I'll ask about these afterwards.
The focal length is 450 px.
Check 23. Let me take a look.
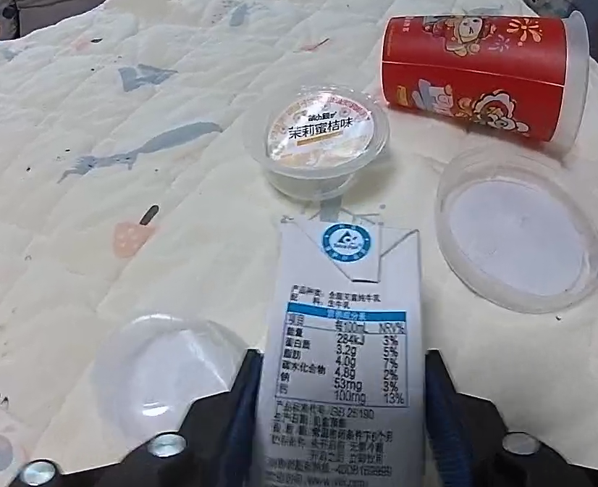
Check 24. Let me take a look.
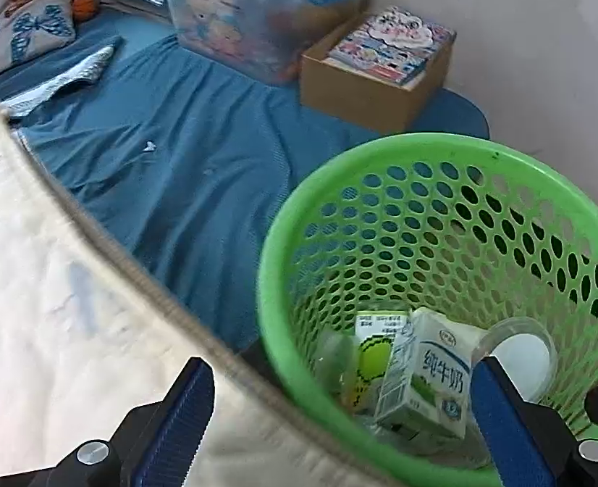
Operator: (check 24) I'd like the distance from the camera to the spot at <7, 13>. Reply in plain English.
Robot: The depth is 99.5 centimetres.
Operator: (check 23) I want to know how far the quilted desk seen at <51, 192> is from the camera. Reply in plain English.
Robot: Its depth is about 24.2 centimetres.
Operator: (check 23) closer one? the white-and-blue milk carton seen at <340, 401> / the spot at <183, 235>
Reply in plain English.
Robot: The closer one is the white-and-blue milk carton seen at <340, 401>.
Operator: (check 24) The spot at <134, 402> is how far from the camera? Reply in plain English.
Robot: I'd say 17.8 centimetres.
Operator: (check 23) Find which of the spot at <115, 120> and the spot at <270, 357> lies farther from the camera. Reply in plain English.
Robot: The spot at <115, 120> is farther.
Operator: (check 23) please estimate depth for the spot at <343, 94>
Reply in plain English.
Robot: That's 22.2 centimetres.
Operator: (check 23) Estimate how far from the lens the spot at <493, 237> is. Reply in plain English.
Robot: It's 20.6 centimetres away.
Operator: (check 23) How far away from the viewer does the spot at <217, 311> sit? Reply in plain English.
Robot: About 19.0 centimetres from the camera.
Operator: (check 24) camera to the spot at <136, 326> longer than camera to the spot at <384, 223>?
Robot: No
